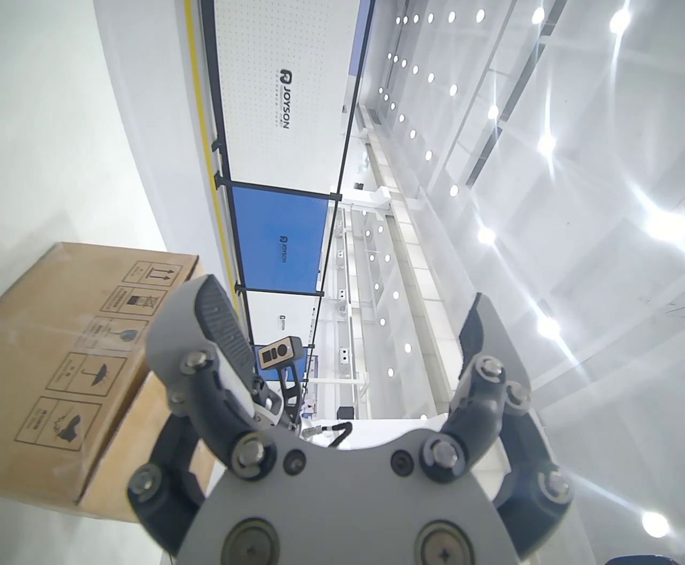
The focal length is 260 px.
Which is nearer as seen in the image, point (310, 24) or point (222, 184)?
point (310, 24)

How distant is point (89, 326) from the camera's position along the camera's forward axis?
0.201m

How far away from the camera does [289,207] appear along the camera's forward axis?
2.563m

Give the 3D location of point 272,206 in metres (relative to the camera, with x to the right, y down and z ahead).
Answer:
(-0.769, -0.757, 2.537)

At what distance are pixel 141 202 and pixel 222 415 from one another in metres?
0.494

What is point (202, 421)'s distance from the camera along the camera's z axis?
6.5cm

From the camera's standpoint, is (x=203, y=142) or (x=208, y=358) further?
(x=203, y=142)

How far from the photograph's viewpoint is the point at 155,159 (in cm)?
136.6

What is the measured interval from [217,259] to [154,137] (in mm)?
1337

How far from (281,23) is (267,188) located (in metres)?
1.203

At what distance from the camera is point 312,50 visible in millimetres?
1681

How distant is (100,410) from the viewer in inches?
6.46

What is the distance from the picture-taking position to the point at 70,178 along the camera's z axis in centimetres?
27.8

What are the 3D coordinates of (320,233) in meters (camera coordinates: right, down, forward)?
(-0.308, -0.542, 2.800)

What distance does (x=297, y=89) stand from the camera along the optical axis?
1.844m

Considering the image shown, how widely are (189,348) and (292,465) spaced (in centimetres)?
4.4

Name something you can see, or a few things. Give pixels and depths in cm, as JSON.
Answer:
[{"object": "box", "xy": [81, 375], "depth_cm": 17.3}]
